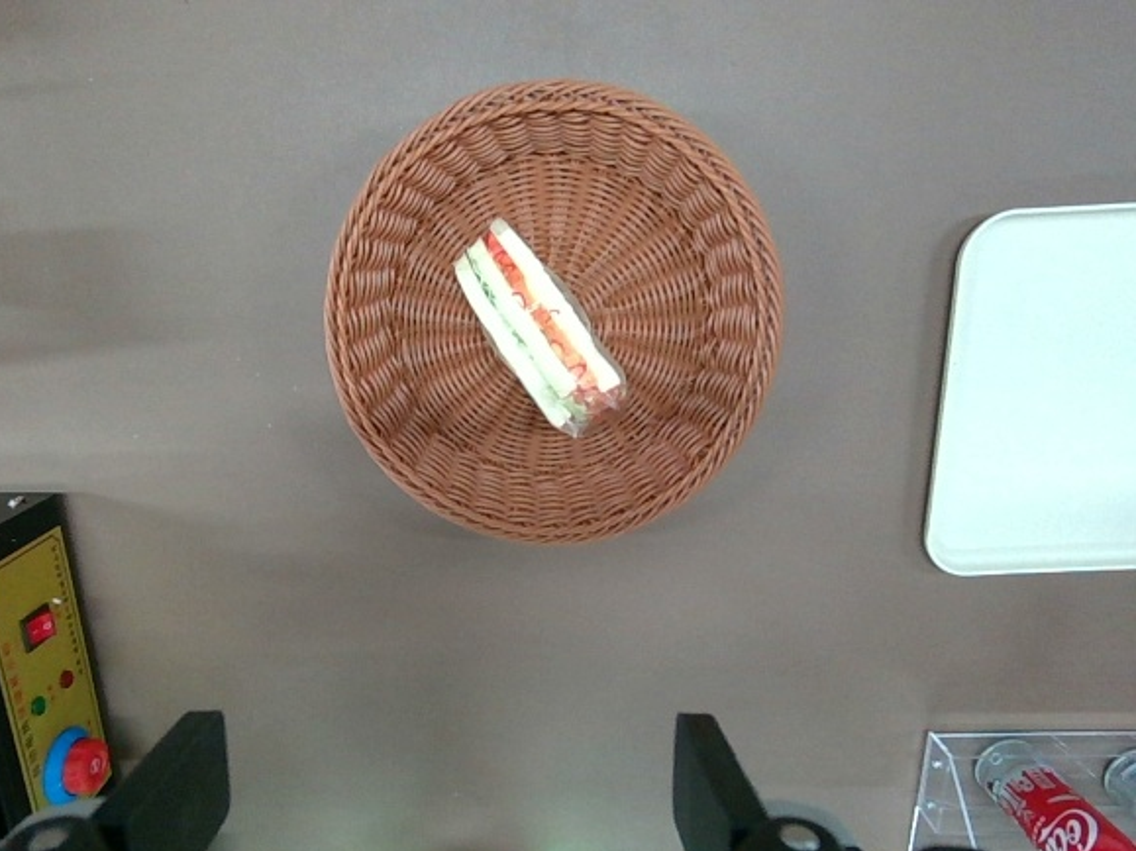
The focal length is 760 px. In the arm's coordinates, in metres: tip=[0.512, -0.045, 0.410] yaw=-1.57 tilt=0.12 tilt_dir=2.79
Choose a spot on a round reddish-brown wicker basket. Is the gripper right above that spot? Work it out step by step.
Round reddish-brown wicker basket: pixel (622, 197)
Spot straight below the gripper: (515, 402)
Gap right in the image: about 0.073 m
Gap up in the image: about 0.137 m
Image right, in the arm's axes = (cos(yaw), sin(yaw)) = (cos(-1.57), sin(-1.57)) = (0.001, -1.000)
Image up, in the arm's axes = (-sin(yaw), cos(yaw)) = (1.000, 0.001)
Move = gap right * image right + gap up * image up = 0.073 * (0.001, -1.000) + 0.137 * (1.000, 0.001) = (0.137, -0.073) m
Target = tip + move = (0.512, -0.045) + (0.137, -0.073) = (0.649, -0.118) m
Length of the move = sqrt(0.137^2 + (-0.073)^2) = 0.155 m
Lined up (within 0.02 m)? 0.155 >= 0.02, so no
